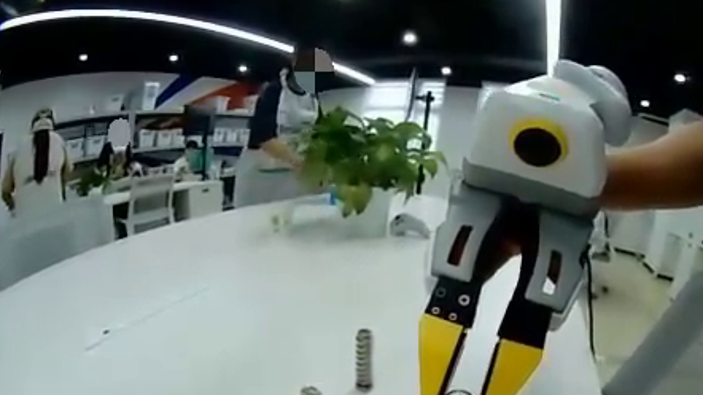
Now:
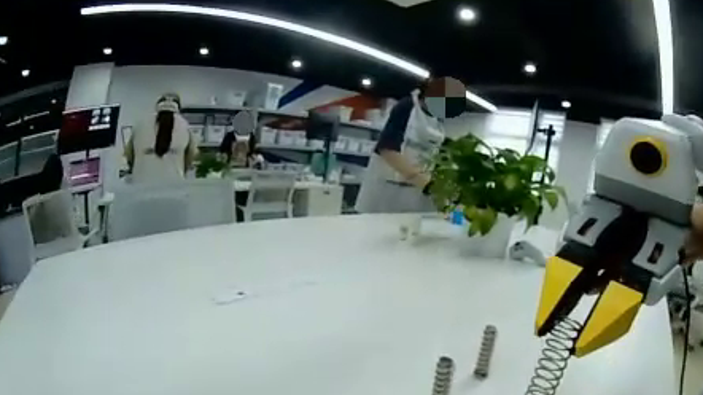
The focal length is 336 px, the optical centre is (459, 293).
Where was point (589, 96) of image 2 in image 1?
[471, 61]
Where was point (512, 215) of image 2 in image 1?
[389, 188]
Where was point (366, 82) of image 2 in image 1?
[243, 68]
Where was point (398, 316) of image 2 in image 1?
[269, 325]
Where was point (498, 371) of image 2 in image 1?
[383, 379]
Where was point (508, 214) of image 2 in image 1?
[383, 187]
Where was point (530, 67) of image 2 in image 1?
[410, 37]
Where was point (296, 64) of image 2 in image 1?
[173, 58]
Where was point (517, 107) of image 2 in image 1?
[397, 78]
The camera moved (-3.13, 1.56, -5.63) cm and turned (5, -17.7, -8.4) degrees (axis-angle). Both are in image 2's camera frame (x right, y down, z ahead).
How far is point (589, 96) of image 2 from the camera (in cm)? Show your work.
Match in image 1: (471, 61)
Lens distortion: too large to triangulate
Estimated depth ≈ 396.7 cm
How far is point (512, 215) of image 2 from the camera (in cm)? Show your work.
Match in image 1: (389, 188)
Lens distortion: small
Without the rotation = (389, 188) rotated by (-5, 17.7, 8.4) degrees = (507, 219)
Disparity in x = 507 - 512 = -5 px, too small to triangulate
Estimated depth ≈ 89.1 cm
